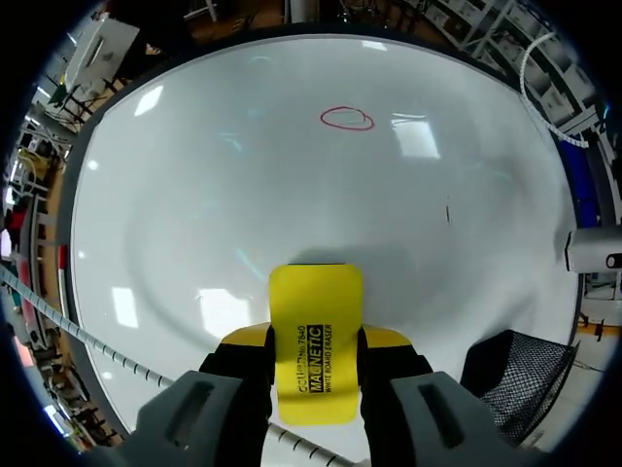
Is the eraser located at 313,341 located more distant from the camera compared to the point at 416,333?
(A) Yes
(B) No
Answer: B
What is the distance between the camera and the point at 356,77?
(A) 10 cm
(B) 6 cm
(C) 15 cm
Answer: C
What's the z-distance of the point at 281,311 from the camera?
(A) 28 cm
(B) 16 cm
(C) 9 cm
(D) 5 cm
Answer: C
Give an estimate of the distance between the point at 281,311 and the point at 203,299.
(A) 15 cm
(B) 32 cm
(C) 69 cm
(D) 7 cm
Answer: D
Let me know the depth of the point at 193,355.
(A) 12 cm
(B) 7 cm
Answer: A
Can you tell how far the point at 203,299 is from the camera?
(A) 22 cm
(B) 40 cm
(C) 13 cm
Answer: C
I want to know how far the point at 167,345 is from the camera.
(A) 12 cm
(B) 8 cm
Answer: A
